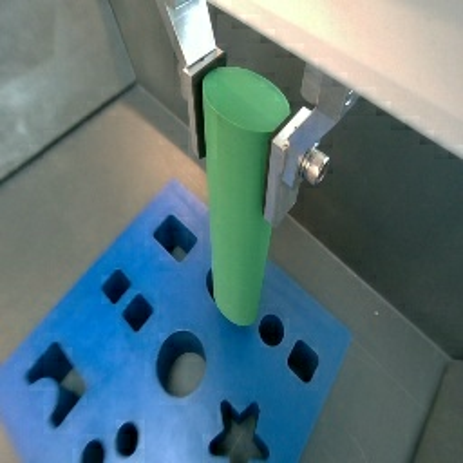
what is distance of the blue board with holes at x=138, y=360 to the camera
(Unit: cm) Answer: 24.3 centimeters
